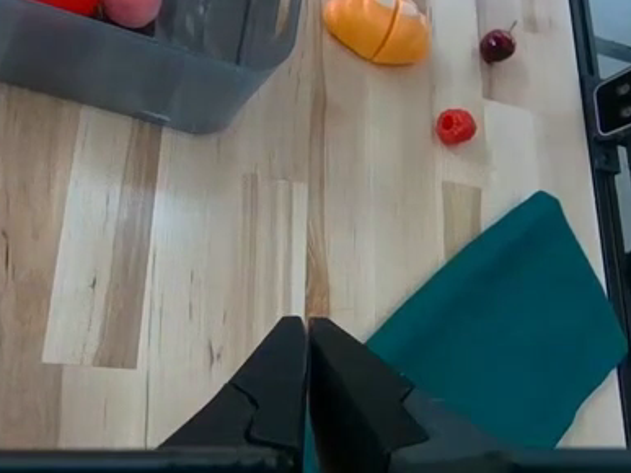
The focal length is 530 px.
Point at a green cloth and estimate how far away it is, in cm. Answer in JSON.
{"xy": [503, 340], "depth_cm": 32.3}
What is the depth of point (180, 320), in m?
0.27
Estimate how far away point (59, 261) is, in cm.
26.2
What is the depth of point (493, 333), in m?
0.32
